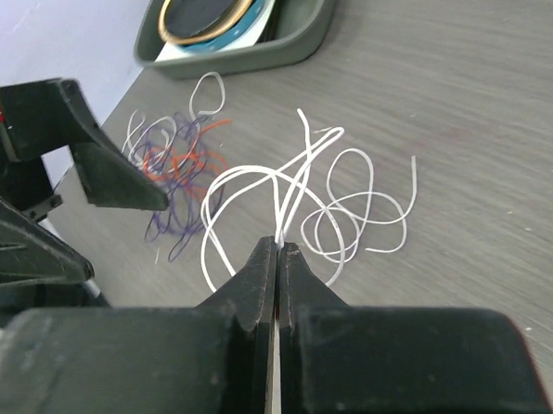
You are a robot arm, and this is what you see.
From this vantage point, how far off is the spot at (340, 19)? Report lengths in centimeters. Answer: 52.2 cm.
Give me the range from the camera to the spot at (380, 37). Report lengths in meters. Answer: 0.480 m.
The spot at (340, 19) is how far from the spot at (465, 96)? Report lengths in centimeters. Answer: 22.4 cm.
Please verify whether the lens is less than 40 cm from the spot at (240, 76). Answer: No.
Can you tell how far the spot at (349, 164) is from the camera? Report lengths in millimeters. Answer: 439 mm.
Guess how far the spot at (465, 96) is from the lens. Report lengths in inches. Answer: 15.8 in.
